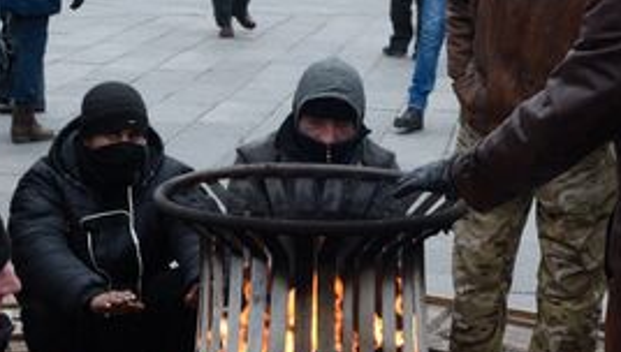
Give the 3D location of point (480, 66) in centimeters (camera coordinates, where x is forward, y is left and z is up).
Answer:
(425, -47, 31)

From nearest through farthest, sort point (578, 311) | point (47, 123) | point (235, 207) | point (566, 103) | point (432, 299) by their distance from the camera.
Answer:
point (566, 103) < point (235, 207) < point (578, 311) < point (432, 299) < point (47, 123)

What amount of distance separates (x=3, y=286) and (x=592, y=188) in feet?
7.33

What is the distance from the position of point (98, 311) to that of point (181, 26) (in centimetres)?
870

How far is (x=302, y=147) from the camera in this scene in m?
4.05

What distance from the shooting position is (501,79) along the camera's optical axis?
4147mm

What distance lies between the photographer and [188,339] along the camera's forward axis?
4.56 meters

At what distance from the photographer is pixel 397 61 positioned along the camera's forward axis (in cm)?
1117

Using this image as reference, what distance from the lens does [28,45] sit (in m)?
8.17

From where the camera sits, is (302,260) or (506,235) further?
(506,235)

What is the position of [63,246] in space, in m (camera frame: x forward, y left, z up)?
(4.39, 0.72, -0.21)

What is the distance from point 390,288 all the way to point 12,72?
5.43 m

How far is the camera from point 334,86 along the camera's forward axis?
4.00 meters

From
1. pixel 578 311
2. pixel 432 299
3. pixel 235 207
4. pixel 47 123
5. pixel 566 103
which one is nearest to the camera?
pixel 566 103

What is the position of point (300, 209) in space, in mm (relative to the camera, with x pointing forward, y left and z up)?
(3547, 25, -79)

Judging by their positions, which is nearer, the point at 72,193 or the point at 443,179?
the point at 443,179

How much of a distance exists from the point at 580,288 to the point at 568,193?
0.28m

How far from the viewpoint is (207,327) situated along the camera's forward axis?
322 cm

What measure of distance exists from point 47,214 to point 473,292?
1.26 m

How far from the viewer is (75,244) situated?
176 inches

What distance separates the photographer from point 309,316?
10.1 feet

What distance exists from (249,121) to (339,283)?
5.94 m

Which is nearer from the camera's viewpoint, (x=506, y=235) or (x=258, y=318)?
(x=258, y=318)
